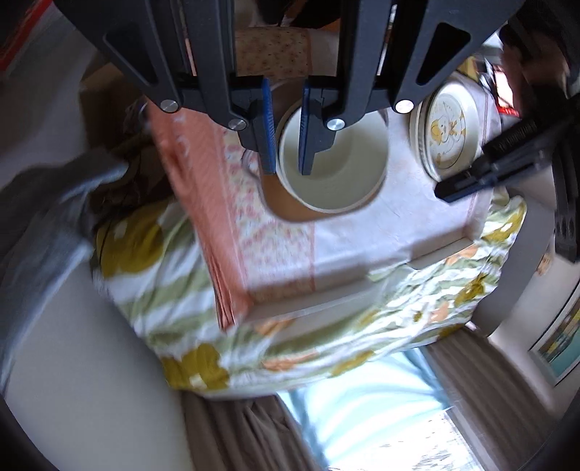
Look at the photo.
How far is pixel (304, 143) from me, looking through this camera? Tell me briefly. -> Approximately 93 mm.
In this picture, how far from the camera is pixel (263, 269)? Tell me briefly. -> It's about 324 mm away.
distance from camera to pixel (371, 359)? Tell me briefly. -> Somewhere near 1051 mm.
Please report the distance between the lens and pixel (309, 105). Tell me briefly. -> Looks like 71 mm.
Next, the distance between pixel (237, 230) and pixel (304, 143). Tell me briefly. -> approx 208 mm
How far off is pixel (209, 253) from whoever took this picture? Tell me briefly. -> The camera is 240 mm from pixel (209, 253).
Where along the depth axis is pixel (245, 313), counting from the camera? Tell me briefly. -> Somewhere near 323 mm.
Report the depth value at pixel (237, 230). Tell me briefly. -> 283 mm or so.
